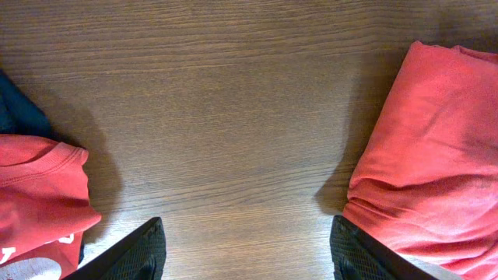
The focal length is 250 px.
<question>Figure out whether the dark garment at <23, 119> lies left or right of the hand. Use a full sentence.</question>
<answer>Compared with the jaws, the dark garment at <23, 119> is off to the left.</answer>
<question>Measured only along the gripper's pointing direction, how far away from the fingertips is the dark garment at <23, 119>? Give it in cm. Use a full sentence.</question>
<answer>The fingertips would draw level with the dark garment at <23, 119> after a forward move of 17.1 cm.</answer>
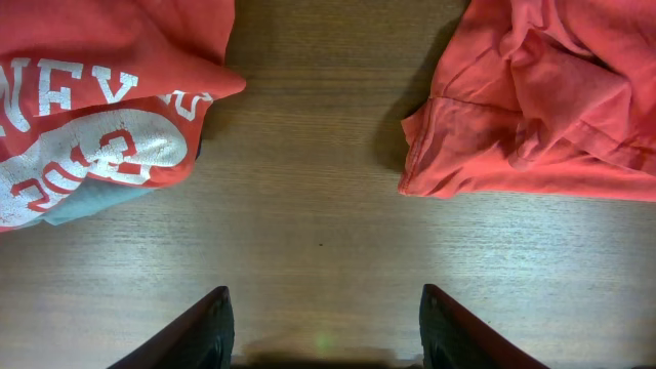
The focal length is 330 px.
<question>Figure out whether the pale blue garment at <96, 195> lies left or right of the hand. Use a full sentence.</question>
<answer>Compared with the jaws, the pale blue garment at <96, 195> is off to the left.</answer>
<question>Measured only along the gripper's pointing direction, how far away from the fingertips is the pale blue garment at <96, 195>? Give it in cm. Use a full sentence.</question>
<answer>The fingertips would draw level with the pale blue garment at <96, 195> after a forward move of 13.1 cm.</answer>
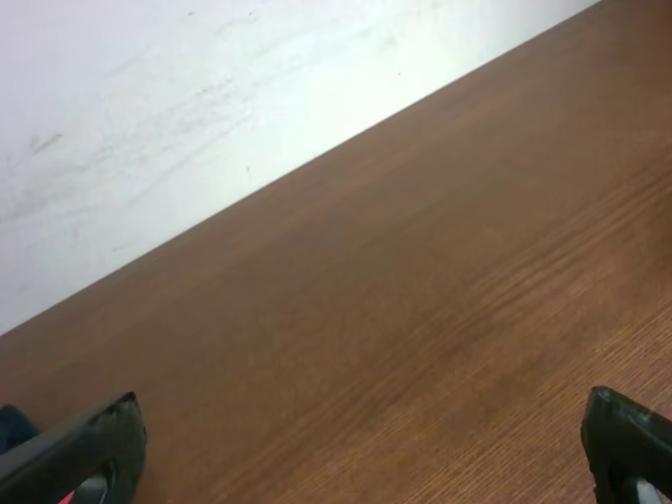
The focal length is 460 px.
<question>Figure out whether the dark garment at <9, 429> lies left or right of the hand. Use a full sentence.</question>
<answer>Compared with the jaws, the dark garment is off to the left.</answer>
<question>Measured only along the gripper's pointing direction, how far away from the fingertips is the dark garment? Give it in cm. Use a full sentence.</question>
<answer>The fingertips would draw level with the dark garment after a forward move of 17.4 cm.</answer>
